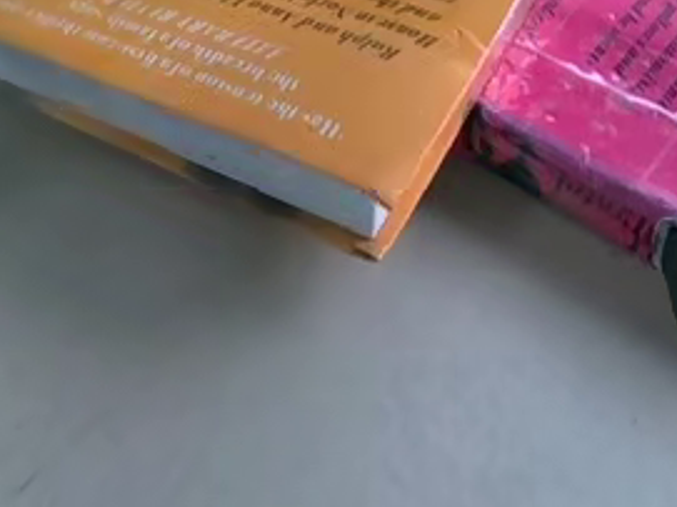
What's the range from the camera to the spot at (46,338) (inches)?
9.5
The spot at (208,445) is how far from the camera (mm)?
230
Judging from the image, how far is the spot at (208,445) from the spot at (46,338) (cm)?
4.9
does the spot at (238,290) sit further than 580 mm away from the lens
No.
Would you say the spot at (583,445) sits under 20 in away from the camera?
Yes.
